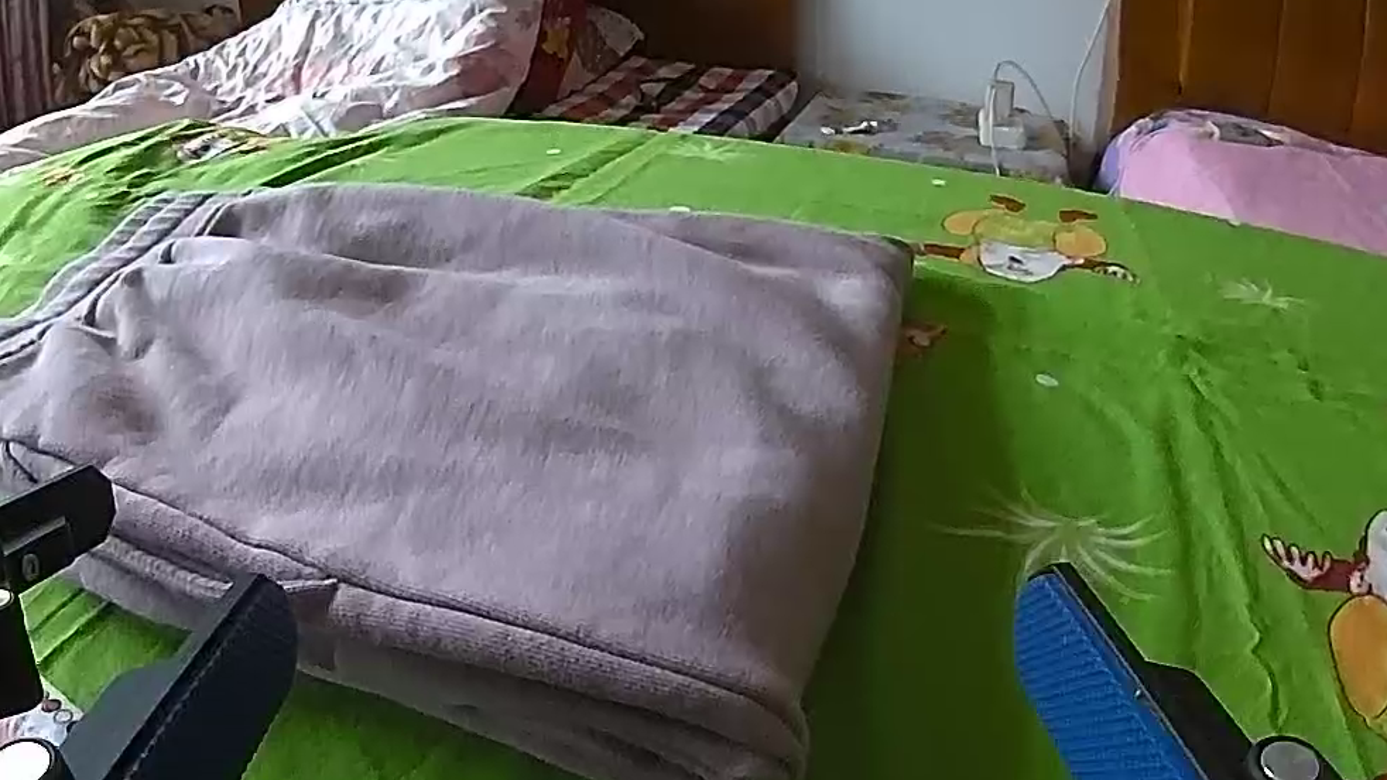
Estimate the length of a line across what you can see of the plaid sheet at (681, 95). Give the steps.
Physical span ≈ 38.0 cm
Edges: (582, 86), (793, 106)
Apparent span = √((793 - 582)² + (106 - 86)²) = 212 px
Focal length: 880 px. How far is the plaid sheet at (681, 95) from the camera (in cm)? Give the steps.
Depth = focal length · physical span / apparent span = 880 · 38.0 / 212 = 157.7 cm
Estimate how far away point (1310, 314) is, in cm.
38.0
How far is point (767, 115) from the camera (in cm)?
145.1
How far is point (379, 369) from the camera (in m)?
0.233
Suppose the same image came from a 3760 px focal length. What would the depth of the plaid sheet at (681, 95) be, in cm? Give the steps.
Depth = focal length · physical span / apparent span = 3760 · 38.0 / 212 = 674.0 cm
